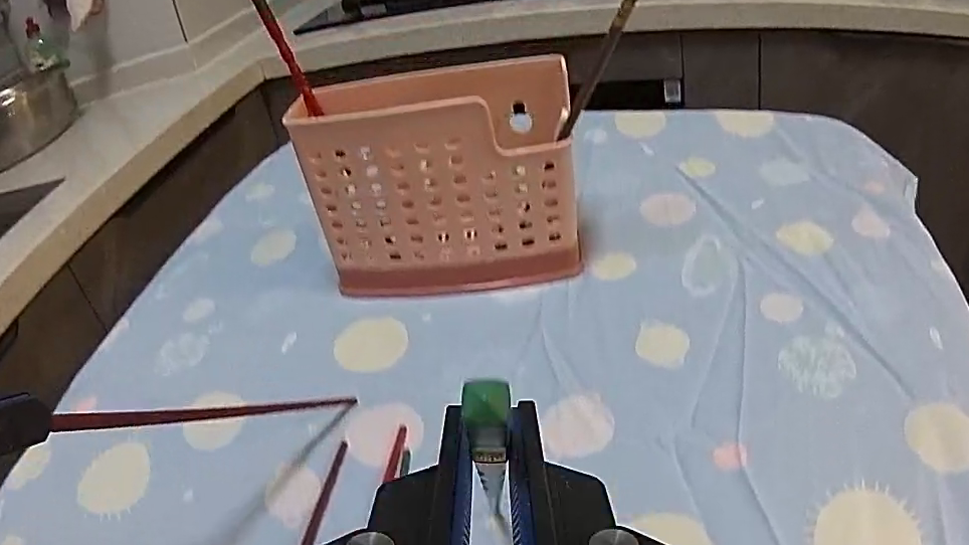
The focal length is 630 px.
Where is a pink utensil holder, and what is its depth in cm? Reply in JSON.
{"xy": [440, 184], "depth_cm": 40.1}
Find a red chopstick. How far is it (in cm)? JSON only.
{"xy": [301, 79], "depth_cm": 41.8}
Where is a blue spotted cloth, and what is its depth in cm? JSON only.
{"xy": [765, 357], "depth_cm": 35.2}
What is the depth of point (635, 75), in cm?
88.3
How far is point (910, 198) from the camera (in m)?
0.470
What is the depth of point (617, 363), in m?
0.370
